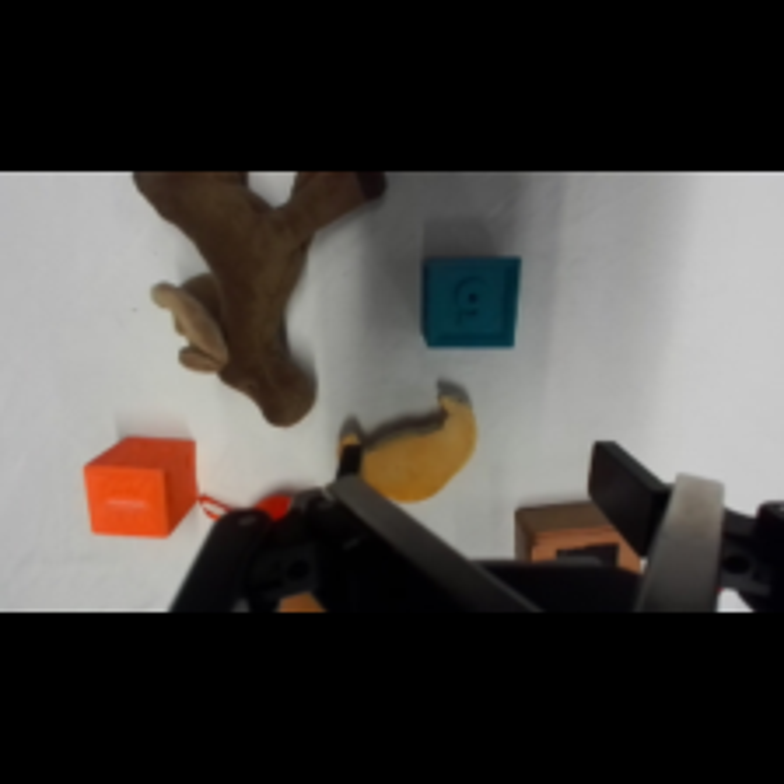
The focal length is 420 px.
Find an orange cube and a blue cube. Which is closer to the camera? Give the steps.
Orange cube: pixel (141, 484), depth ≈ 29.6 cm
Blue cube: pixel (470, 302), depth ≈ 26.7 cm
Compare the depths: 26.7 < 29.6
Answer: blue cube
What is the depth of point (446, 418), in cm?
31.4
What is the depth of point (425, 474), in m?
0.320
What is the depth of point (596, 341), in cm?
32.2
